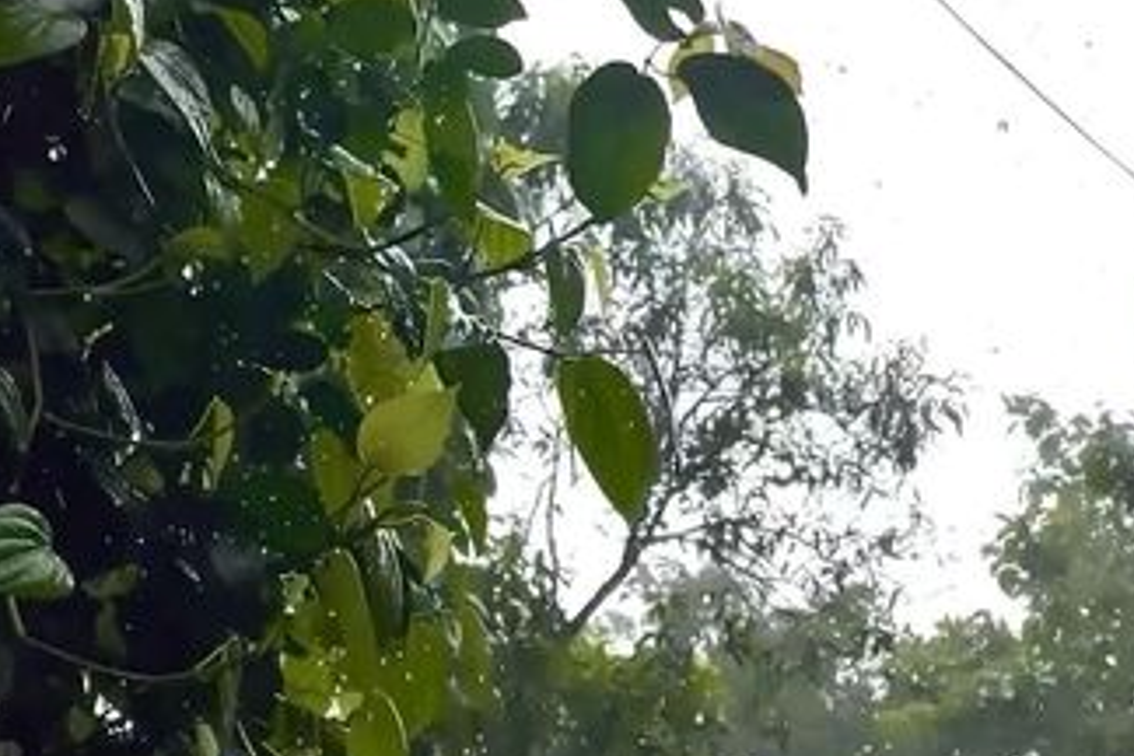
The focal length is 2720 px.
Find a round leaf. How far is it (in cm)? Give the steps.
Pixel: (610, 432)
Edges: (582, 358), (638, 512)
Size in pixels = sqrt((638 - 582)^2 + (512 - 358)^2) = 164 px
Physical size: about 9.5 cm
Distance from the camera = focal length * physical size / size in pixels = 2720 * 9.5 / 164 = 157.6 cm
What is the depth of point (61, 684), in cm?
200.4
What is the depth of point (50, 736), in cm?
199.3
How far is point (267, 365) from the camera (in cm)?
225.4
